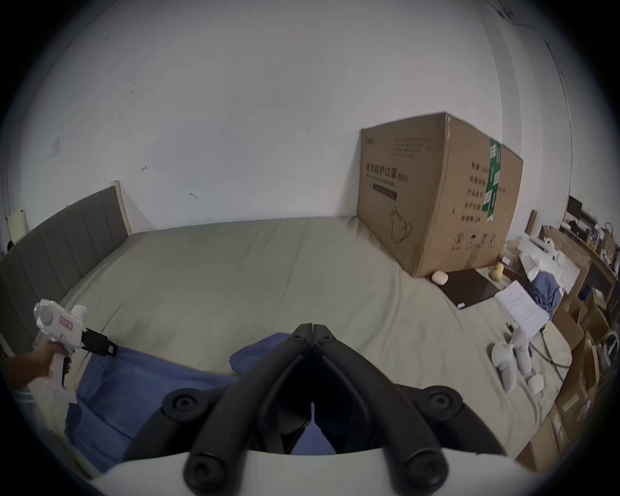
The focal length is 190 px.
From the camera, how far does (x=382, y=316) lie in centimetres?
38.6

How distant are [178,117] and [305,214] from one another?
910 millimetres

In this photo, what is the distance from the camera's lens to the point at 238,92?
65.9cm

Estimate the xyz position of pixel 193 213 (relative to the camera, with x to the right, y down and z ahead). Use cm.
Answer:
(-66.7, -20.0, 91.9)

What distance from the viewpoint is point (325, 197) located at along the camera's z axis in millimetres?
982

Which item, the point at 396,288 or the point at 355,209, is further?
the point at 355,209

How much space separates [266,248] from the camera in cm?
67.5

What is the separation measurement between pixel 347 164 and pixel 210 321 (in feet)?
3.027

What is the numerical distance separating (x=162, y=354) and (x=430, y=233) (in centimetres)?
71.9

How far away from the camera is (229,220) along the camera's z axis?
0.972 metres

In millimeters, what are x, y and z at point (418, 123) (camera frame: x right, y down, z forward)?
(317, -367, 403)

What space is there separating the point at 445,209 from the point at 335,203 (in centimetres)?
65.0

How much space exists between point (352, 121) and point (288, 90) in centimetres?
36.2

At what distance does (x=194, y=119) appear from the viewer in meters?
0.683

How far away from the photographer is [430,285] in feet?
1.570

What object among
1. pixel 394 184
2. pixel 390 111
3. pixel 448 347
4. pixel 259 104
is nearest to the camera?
pixel 448 347

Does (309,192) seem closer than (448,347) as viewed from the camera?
No

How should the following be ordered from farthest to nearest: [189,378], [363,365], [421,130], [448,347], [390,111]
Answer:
[390,111] → [421,130] → [448,347] → [189,378] → [363,365]

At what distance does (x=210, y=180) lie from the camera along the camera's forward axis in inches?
33.67

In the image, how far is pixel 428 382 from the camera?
23.1 centimetres

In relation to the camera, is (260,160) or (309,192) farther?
(309,192)

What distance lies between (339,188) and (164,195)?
1.018 meters

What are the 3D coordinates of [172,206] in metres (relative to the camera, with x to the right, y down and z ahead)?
(-0.805, -0.242, 0.880)
